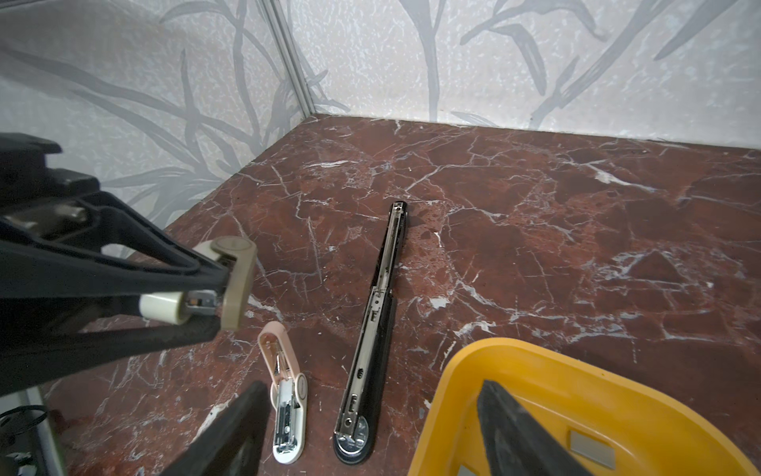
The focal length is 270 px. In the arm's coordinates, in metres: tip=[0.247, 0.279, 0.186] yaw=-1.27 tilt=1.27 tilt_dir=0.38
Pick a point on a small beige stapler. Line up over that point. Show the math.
Small beige stapler: pixel (235, 280)
Spot straight below the gripper: (409, 454)
Gap right in the image ≈ -0.068 m
Gap up in the image ≈ 0.052 m
Image right, in the arm's axes = (cos(yaw), sin(yaw)) = (cos(-1.27), sin(-1.27)) = (0.296, -0.955)
Image up, in the arm's axes = (-sin(yaw), cos(yaw)) = (0.955, 0.296)
Move = gap right · image right + gap up · image up = -0.068 · (0.296, -0.955) + 0.052 · (0.955, 0.296) = (0.030, 0.080) m
Goal = tip + move = (0.247, 0.279) + (0.030, 0.080) = (0.277, 0.359) m
Distance to move = √(0.030² + 0.080²) = 0.085 m
Lined up before moving (within 0.02 m)? 0.085 ≥ 0.02, so no
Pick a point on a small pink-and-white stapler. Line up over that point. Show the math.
Small pink-and-white stapler: pixel (288, 412)
Spot straight below the gripper: (409, 454)
Gap right in the image ≈ -0.116 m
Gap up in the image ≈ 0.041 m
Image right, in the arm's axes = (cos(yaw), sin(yaw)) = (cos(-1.27), sin(-1.27)) = (0.296, -0.955)
Image up, in the arm's axes = (-sin(yaw), cos(yaw)) = (0.955, 0.296)
Move = gap right · image right + gap up · image up = -0.116 · (0.296, -0.955) + 0.041 · (0.955, 0.296) = (0.005, 0.123) m
Goal = tip + move = (0.247, 0.279) + (0.005, 0.123) = (0.252, 0.402) m
Distance to move = √(0.005² + 0.123²) = 0.123 m
Lined up before moving (within 0.02 m)? 0.123 ≥ 0.02, so no
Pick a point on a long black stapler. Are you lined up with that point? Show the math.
Long black stapler: pixel (383, 296)
Spot straight below the gripper: (409, 454)
Gap right in the image ≈ -0.018 m
Gap up in the image ≈ 0.134 m
Image right, in the arm's axes = (cos(yaw), sin(yaw)) = (cos(-1.27), sin(-1.27)) = (0.296, -0.955)
Image up, in the arm's axes = (-sin(yaw), cos(yaw)) = (0.955, 0.296)
Move = gap right · image right + gap up · image up = -0.018 · (0.296, -0.955) + 0.134 · (0.955, 0.296) = (0.123, 0.057) m
Goal = tip + move = (0.247, 0.279) + (0.123, 0.057) = (0.370, 0.336) m
Distance to move = √(0.123² + 0.057²) = 0.136 m
Lined up (within 0.02 m)? 0.136 ≥ 0.02, so no
